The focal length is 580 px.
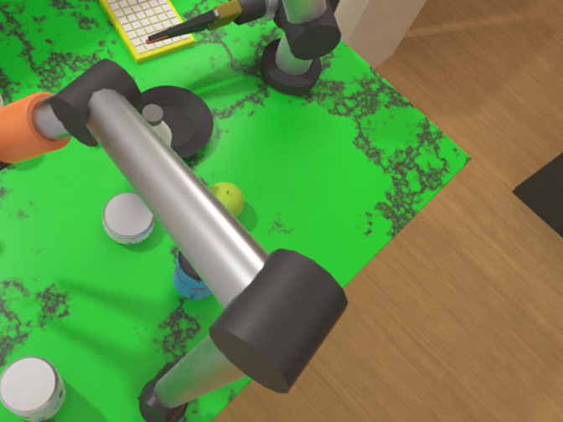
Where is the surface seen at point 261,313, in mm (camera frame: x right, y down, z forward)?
(-10, 53, 296)

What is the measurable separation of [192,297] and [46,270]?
235 mm

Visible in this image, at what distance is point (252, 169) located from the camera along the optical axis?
107.0cm

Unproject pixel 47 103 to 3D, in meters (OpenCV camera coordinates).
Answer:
(-0.214, -0.098, 0.517)

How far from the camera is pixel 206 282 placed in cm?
34.4

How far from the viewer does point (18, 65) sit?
104.1cm

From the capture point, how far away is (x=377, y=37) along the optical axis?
84.19 inches

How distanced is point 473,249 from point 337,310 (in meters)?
2.048

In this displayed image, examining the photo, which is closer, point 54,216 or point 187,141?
point 54,216

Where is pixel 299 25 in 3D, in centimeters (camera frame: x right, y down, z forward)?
(3.1, -32.5, 101.0)

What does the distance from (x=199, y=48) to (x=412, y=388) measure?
1354 mm

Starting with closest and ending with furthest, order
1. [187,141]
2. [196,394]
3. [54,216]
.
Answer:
[196,394], [54,216], [187,141]

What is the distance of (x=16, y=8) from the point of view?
109.2cm

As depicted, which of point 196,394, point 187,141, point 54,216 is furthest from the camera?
point 187,141

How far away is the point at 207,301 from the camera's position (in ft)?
3.097

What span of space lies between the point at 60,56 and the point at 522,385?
1.829m

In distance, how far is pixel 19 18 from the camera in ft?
3.560

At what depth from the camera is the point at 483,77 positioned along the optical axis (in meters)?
2.640

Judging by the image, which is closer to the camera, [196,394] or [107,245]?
[196,394]

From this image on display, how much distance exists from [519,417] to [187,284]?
5.199ft

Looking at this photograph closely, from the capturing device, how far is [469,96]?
101.14 inches

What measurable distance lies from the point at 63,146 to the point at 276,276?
13.32 inches

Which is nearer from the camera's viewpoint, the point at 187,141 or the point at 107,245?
the point at 107,245
